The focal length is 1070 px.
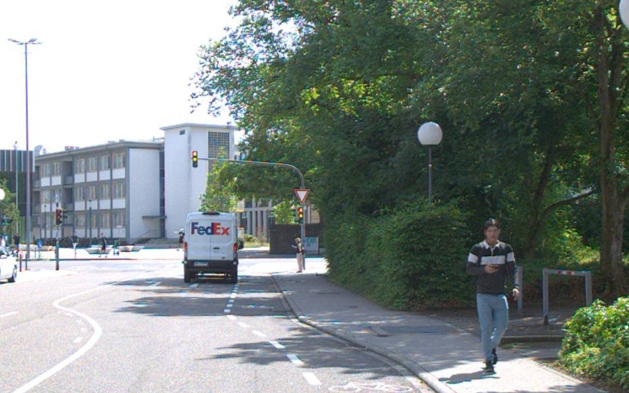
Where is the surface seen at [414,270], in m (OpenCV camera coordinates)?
(2.11, 1.49, 22.61)

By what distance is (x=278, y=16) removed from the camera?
4858 cm

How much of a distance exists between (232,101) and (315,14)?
504 cm

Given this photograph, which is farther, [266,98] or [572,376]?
[266,98]

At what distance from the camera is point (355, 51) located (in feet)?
97.0

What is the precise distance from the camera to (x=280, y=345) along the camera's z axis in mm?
16079

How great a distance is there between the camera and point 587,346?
1282 centimetres

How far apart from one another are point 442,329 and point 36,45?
61.0 meters

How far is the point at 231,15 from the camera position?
4531 centimetres

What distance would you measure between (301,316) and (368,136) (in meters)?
8.73

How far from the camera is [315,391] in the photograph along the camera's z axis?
11.1 meters

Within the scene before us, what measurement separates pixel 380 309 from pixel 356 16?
9.06m

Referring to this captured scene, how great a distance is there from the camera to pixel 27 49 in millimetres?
73136

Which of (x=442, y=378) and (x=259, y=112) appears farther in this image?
(x=259, y=112)

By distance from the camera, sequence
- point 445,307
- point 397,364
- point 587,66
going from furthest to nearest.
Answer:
point 587,66 → point 445,307 → point 397,364

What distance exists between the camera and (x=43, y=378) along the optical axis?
38.9ft

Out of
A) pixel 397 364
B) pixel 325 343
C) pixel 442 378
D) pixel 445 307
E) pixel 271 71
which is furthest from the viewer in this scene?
pixel 271 71

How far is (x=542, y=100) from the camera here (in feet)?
80.3

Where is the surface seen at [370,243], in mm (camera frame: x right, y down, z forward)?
(1441, 1177, 27874)

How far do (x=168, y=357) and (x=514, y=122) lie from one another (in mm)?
12588

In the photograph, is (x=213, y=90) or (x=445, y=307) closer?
(x=445, y=307)

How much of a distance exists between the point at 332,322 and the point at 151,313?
4.89m

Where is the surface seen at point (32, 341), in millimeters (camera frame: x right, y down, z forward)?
(-4317, 2118, 16129)
